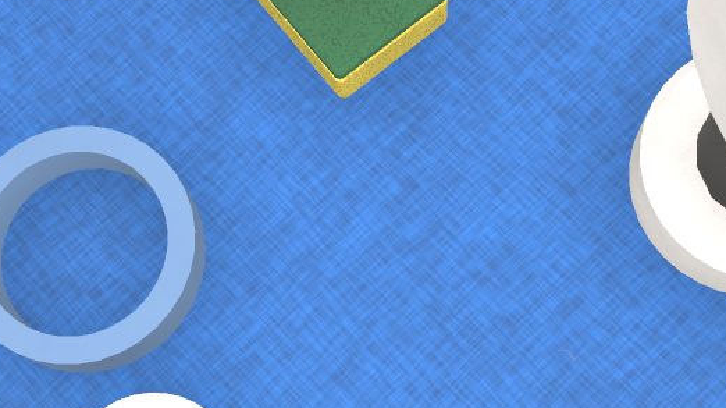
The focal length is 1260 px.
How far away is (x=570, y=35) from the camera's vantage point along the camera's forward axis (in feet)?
1.76

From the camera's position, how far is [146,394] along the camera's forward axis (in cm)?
48.6

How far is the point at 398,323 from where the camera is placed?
0.51 m

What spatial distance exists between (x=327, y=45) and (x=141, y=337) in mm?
138

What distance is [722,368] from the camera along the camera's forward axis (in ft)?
1.63

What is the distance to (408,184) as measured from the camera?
0.52 m

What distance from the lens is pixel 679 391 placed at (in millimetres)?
495

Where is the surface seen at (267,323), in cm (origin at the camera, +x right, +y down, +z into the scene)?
(-3.9, 4.9, 51.0)

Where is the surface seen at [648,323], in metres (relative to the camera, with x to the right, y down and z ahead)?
(0.112, 0.047, 0.503)

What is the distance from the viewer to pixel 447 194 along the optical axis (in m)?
0.52

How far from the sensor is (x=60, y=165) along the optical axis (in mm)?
521

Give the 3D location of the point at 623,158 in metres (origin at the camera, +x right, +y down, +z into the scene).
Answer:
(0.106, -0.019, 0.521)

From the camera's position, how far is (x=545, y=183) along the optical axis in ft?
1.71
